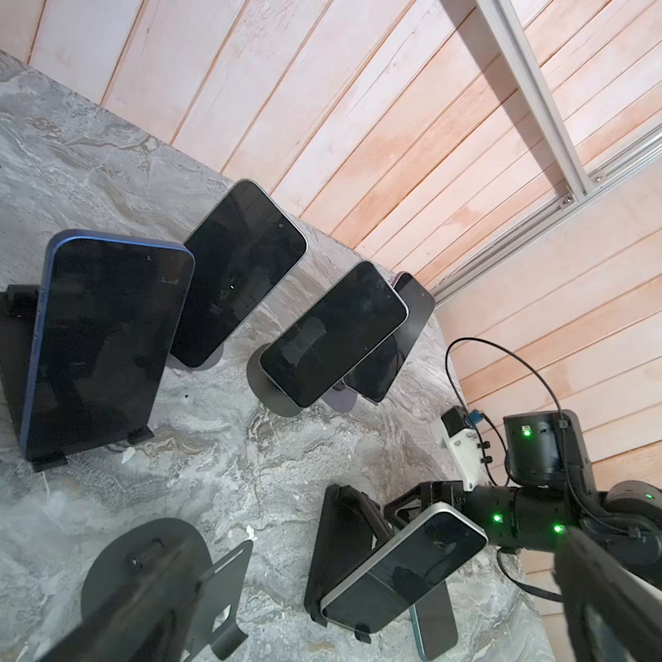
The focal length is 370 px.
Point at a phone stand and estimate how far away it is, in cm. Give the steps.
Pixel: (259, 384)
Edge pixels: (252, 353), (286, 416)
Size in pixels = √((286 − 252)² + (416 − 353)²) = 72 px
Actual size ≈ 7.6 cm
Depth = focal length × actual size ÷ size in pixels = 370 × 7.6 ÷ 72 = 39.1 cm
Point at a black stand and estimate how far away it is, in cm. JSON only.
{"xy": [130, 555], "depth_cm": 25.9}
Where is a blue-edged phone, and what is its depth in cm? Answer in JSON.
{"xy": [116, 281], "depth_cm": 20.0}
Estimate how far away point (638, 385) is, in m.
0.656
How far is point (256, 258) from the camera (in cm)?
30.2
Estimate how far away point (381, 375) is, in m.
0.458
